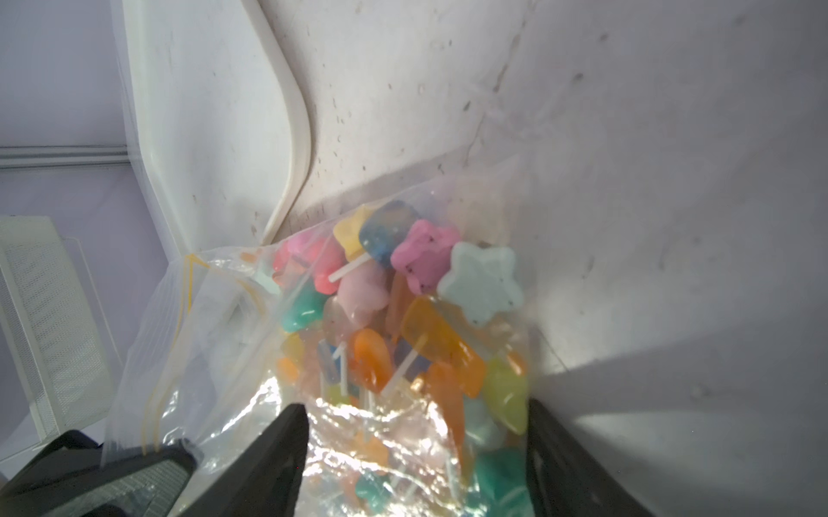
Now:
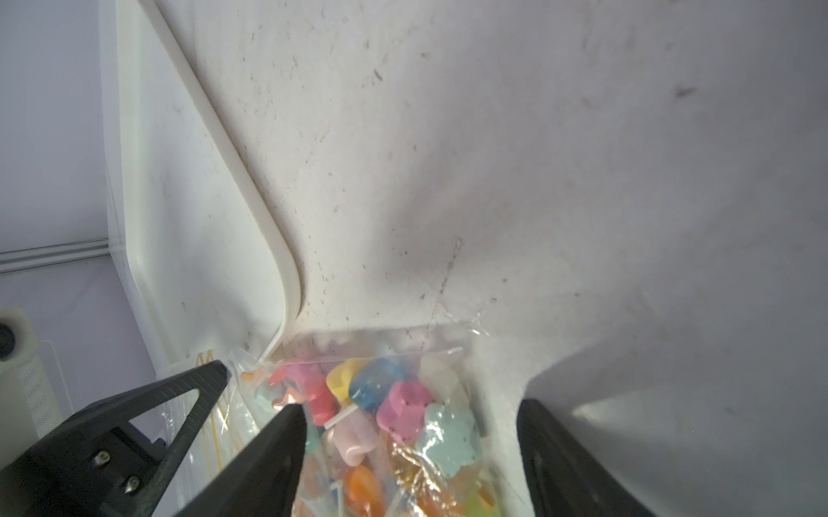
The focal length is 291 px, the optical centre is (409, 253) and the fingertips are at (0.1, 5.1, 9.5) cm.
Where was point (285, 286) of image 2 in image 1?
[293, 138]
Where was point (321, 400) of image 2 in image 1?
[325, 258]
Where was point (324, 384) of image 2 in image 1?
[331, 237]
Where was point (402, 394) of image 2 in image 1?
[424, 231]
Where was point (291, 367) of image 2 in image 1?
[294, 238]
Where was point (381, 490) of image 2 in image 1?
[390, 360]
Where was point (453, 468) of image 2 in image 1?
[483, 314]
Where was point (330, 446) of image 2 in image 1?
[334, 309]
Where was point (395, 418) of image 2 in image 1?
[414, 257]
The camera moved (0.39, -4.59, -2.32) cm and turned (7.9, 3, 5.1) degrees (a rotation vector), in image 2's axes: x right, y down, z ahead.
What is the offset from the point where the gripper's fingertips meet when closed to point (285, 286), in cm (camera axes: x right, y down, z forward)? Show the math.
In image 1: (293, 138)
Lens distortion: small, but non-square pixels can throw off triangulation
Depth ~ 15.1 cm
Right of the camera = (x - centre x) * depth / focal length = (285 - 409) * 15.1 / 291 = -6.4 cm
Down from the camera = (y - centre y) * depth / focal length = (286 - 253) * 15.1 / 291 = 1.7 cm
From the fingertips = (right, down, depth) - fingertips = (-6.4, 1.7, 15.1) - (0.1, 5.1, 9.5) = (-6.5, -3.4, 5.6) cm
Between the fingers? no
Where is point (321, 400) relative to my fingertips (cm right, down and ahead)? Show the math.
In image 1: (325, 258)
Lens distortion: small, but non-square pixels can throw off triangulation
Depth ~ 15.3 cm
Right of the camera ~ -4.6 cm
Down from the camera ~ 7.2 cm
From the fingertips = (right, down, depth) - fingertips = (-4.6, 7.2, 15.3) - (0.1, 5.1, 9.5) = (-4.7, 2.1, 5.8) cm
Between the fingers? no
